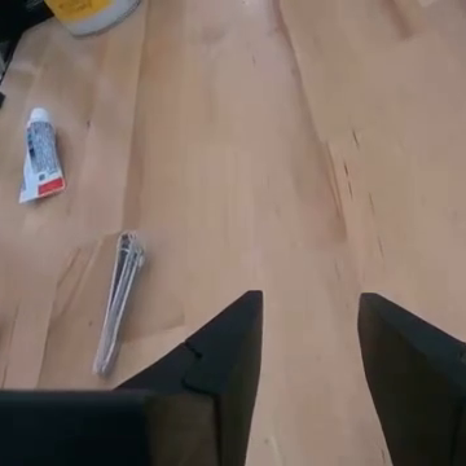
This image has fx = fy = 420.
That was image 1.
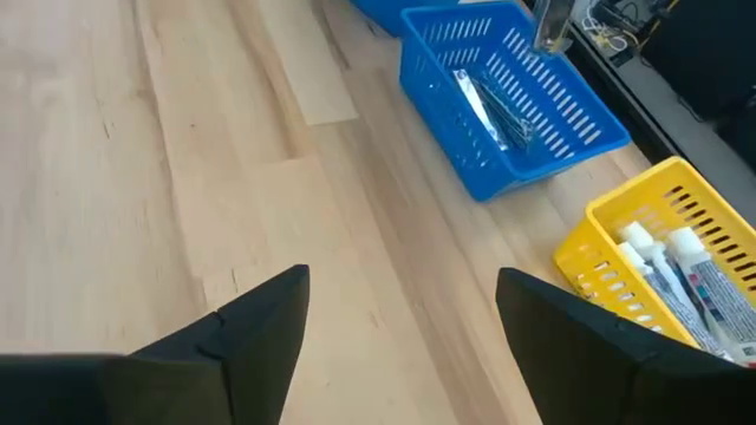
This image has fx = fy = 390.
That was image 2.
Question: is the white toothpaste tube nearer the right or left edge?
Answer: right

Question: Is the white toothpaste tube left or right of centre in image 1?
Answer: left

